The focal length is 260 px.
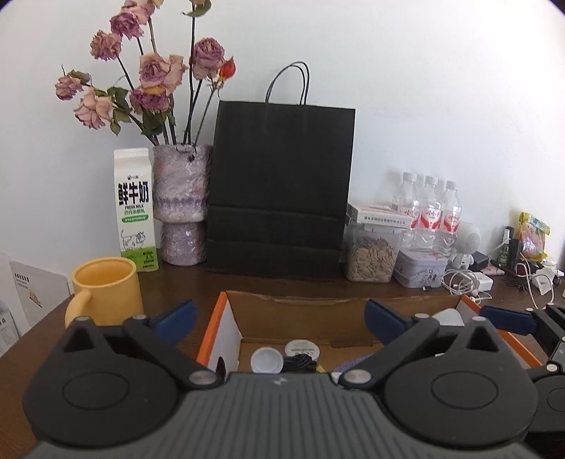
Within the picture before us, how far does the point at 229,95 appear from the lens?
0.516m

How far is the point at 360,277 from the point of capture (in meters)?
0.502

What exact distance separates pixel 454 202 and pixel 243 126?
0.504 metres

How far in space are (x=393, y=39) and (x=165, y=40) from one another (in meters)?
0.561

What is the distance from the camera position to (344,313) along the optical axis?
0.301m

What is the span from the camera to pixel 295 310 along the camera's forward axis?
298mm

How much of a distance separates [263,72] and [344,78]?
0.181m

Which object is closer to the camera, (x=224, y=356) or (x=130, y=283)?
(x=224, y=356)

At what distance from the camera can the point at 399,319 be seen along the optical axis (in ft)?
0.331

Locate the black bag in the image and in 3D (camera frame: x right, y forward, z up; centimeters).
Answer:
[282,184], at (0.3, 46.6, 9.2)

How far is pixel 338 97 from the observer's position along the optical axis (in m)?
0.517

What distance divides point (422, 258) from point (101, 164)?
0.792 m

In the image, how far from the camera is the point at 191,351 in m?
0.279

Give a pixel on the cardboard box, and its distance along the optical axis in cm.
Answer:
[303, 311], 29.9 cm

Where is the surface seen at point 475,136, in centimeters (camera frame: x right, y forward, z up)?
(51.7, 52.3, 26.3)

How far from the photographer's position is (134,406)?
0.043m

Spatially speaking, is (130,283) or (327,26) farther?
(327,26)

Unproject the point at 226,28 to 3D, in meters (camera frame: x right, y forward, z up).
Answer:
(-0.129, 0.468, 0.487)

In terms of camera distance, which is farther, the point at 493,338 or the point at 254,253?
the point at 254,253
